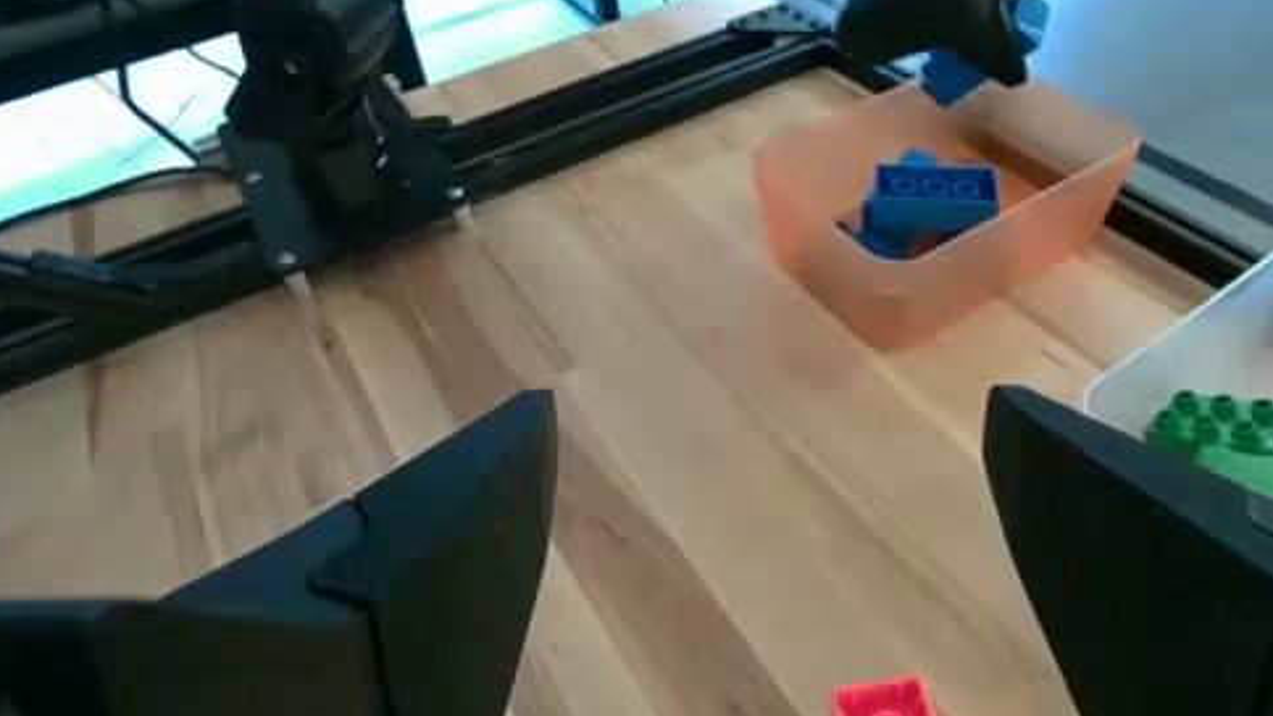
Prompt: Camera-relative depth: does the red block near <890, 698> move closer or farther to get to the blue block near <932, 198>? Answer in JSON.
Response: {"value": "farther"}

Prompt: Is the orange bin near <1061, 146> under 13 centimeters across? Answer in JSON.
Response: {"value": false}

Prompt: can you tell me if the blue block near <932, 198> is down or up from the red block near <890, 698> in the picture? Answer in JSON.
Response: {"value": "up"}

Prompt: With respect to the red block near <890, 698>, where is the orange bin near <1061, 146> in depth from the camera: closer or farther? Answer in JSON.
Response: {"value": "farther"}

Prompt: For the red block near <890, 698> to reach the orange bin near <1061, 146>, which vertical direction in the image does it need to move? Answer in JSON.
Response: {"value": "up"}

